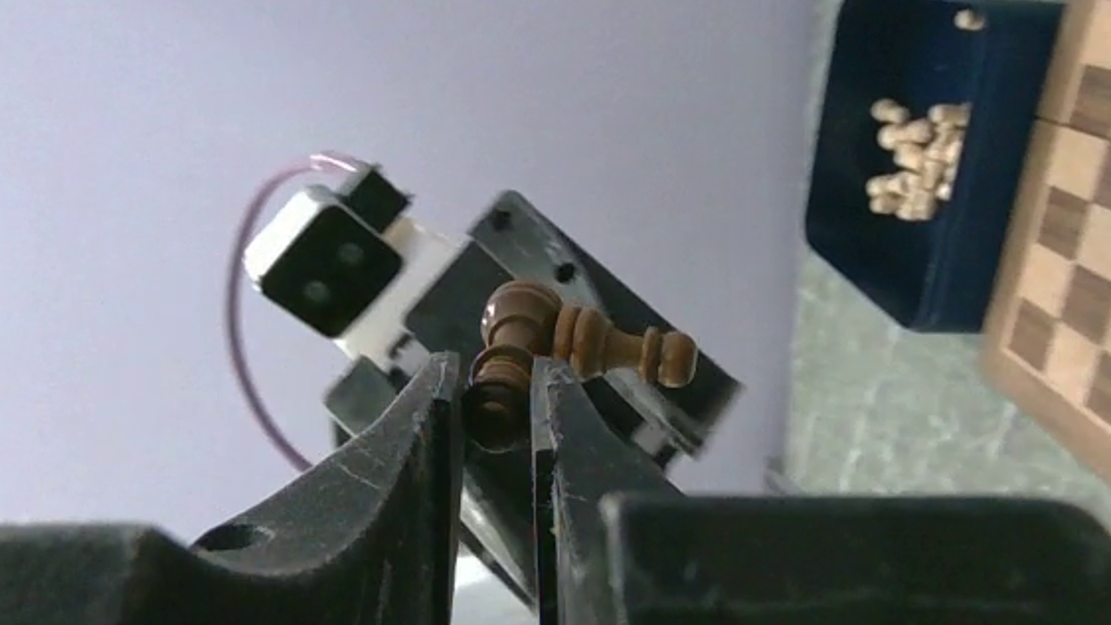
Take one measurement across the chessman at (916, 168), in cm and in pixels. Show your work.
True size ≈ 6.6 cm
Opposite edges: (914, 221), (919, 120)
Apparent size = √((919 − 914)² + (221 − 120)²) = 101 px
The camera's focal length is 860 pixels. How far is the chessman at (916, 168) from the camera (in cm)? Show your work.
Distance = focal length × true size / apparent size = 860 × 6.6 / 101 = 56.2 cm
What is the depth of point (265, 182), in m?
0.774
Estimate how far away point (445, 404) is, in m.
0.120
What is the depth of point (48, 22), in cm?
74.5
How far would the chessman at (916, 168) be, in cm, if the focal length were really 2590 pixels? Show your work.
Distance = focal length × true size / apparent size = 2590 × 6.6 / 101 = 169.2 cm
